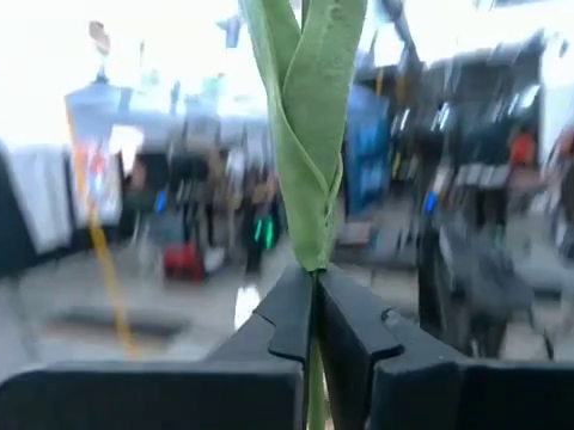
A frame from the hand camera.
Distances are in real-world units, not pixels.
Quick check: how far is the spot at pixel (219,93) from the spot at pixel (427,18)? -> About 7.7 feet apart.
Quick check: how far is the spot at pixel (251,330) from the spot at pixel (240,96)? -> About 16.0 feet apart.
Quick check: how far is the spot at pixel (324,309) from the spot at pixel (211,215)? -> About 15.2 feet apart.
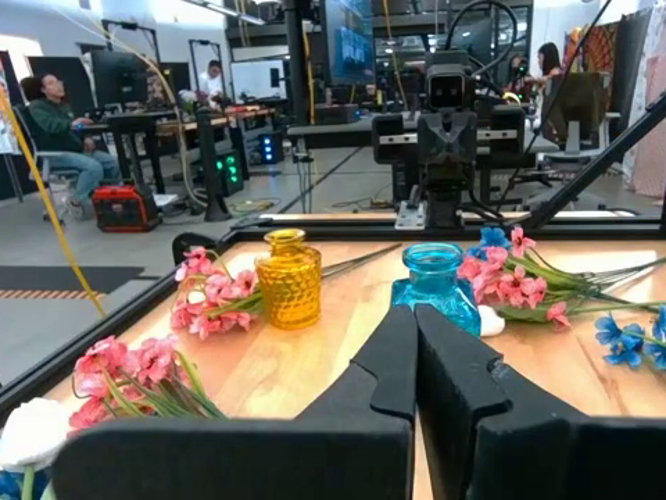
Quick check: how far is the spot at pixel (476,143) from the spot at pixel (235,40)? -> About 19.5 feet apart.
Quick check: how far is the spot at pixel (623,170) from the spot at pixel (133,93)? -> About 16.1 feet apart.
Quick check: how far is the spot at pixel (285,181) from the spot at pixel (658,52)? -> About 13.5 feet apart.
